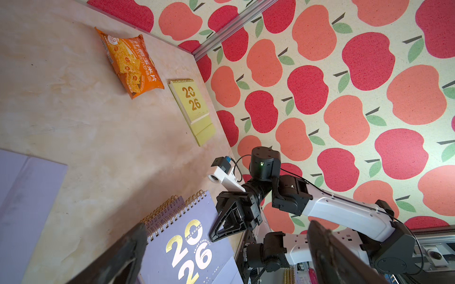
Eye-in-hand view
Question: How much must you move, and which ways, to put your fingers on the orange snack packet?
Answer: In gripper coordinates, the offset from the fingertips to the orange snack packet is 202 mm left, 82 mm up and 312 mm forward.

